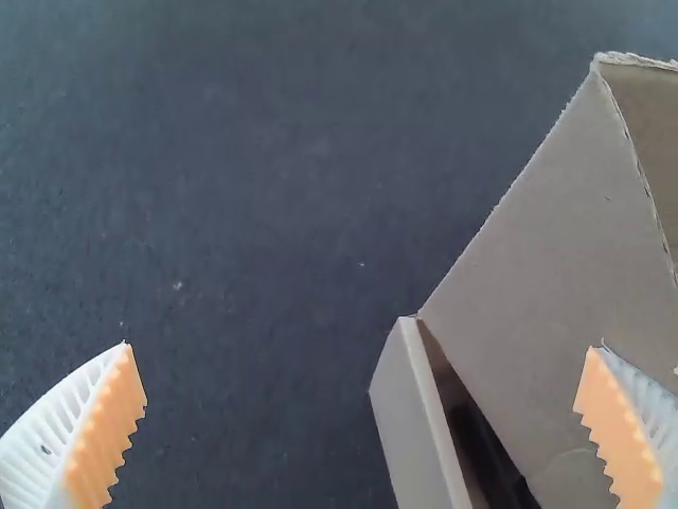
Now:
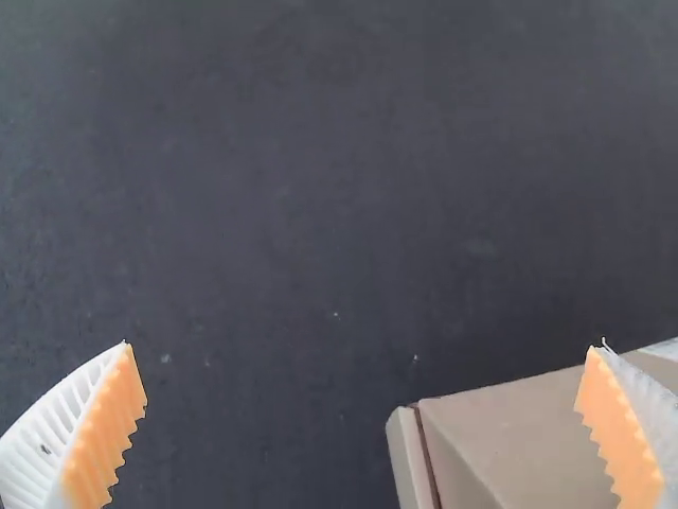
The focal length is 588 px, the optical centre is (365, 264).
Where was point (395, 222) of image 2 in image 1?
[427, 190]
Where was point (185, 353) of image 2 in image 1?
[200, 282]
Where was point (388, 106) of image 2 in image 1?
[425, 94]
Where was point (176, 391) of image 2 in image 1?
[184, 318]
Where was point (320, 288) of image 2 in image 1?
[348, 238]
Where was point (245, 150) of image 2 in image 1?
[285, 109]
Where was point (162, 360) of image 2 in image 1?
[174, 285]
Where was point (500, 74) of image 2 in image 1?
[530, 85]
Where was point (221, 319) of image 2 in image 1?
[243, 254]
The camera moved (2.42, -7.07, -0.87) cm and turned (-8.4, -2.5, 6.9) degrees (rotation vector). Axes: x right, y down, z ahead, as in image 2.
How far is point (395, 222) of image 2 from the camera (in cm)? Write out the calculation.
Match in image 1: (427, 190)
Lens distortion: small
Without the rotation = (427, 190) rotated by (8.4, 2.5, -6.9) degrees = (440, 91)
Shift in y = 91 - 222 = -131 px
Pixels from centre = 91 - 264 = -173 px
Depth = (focal length * move down - pixels from centre * move ahead) / shift = (588 * (-7.07) - (-173) * (-0.87)) / (-131) = (-4157.16 - 150.51) / (-131) = -4307.67 / (-131) = 32.9 cm
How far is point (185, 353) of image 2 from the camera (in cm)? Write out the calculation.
Match in image 1: (200, 282)
Lens distortion: too large to triangulate
Depth by eye ~ 29.5 cm
